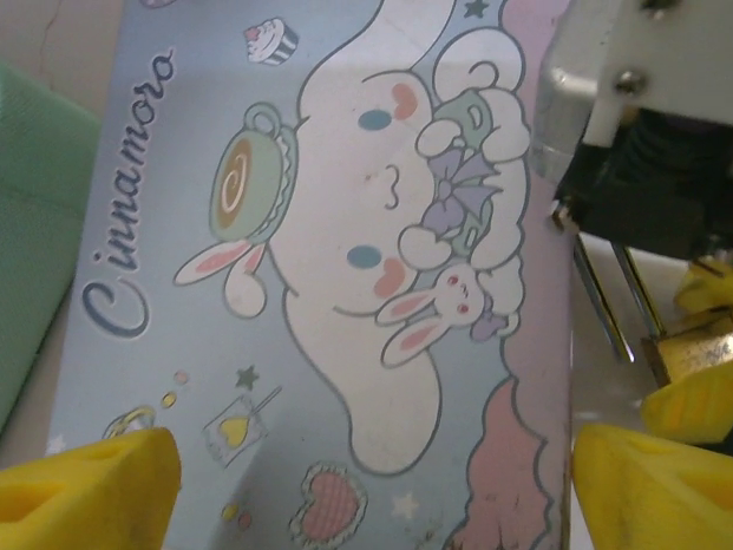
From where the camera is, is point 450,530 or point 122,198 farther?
point 122,198

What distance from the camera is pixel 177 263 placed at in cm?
11.8

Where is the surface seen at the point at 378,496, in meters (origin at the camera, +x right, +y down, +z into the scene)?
(0.002, 0.046, 0.097)

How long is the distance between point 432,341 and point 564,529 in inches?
1.77

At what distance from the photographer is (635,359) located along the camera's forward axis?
15.7cm

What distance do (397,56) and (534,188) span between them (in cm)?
4.8

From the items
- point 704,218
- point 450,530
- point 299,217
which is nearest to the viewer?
point 704,218

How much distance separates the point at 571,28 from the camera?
0.208ft

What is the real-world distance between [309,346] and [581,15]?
0.079 meters

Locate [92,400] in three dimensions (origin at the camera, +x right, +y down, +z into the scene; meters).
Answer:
(-0.070, 0.032, 0.118)

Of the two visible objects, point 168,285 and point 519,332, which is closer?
point 519,332

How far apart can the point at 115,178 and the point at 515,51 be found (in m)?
0.110

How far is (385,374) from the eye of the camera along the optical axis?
0.100 meters

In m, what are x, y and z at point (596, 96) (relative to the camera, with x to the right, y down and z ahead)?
(0.030, -0.023, 0.059)

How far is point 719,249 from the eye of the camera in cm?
6.8

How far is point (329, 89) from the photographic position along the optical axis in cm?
11.7

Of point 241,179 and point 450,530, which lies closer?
point 450,530

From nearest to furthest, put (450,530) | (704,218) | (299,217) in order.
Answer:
(704,218) → (450,530) → (299,217)

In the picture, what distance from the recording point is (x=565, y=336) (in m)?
0.094

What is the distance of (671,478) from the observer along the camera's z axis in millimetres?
67

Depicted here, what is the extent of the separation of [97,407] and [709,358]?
0.556ft

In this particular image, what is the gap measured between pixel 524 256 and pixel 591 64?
4.5 cm

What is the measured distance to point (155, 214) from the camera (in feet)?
0.404
